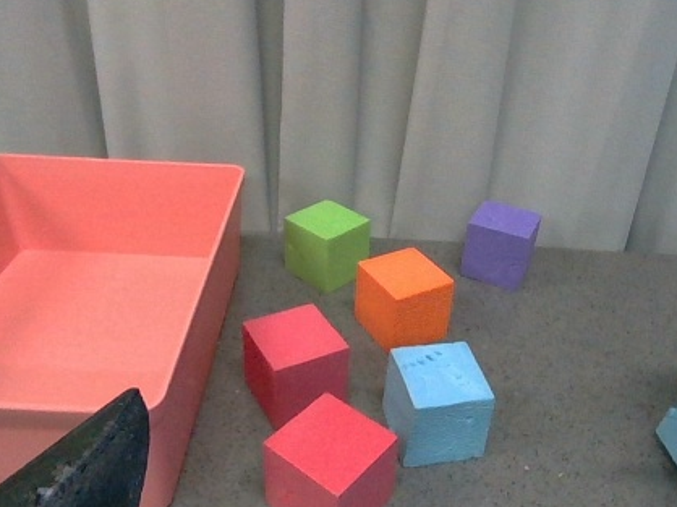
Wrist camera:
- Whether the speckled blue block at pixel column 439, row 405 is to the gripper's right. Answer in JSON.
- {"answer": true}
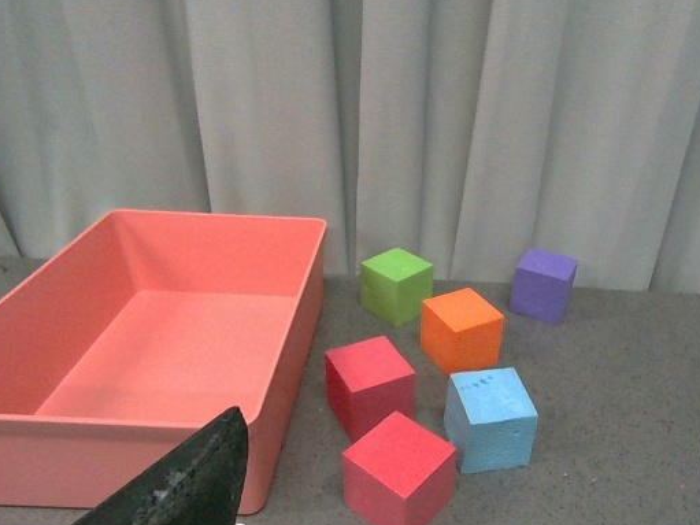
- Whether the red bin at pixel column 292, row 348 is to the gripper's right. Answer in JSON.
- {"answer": false}
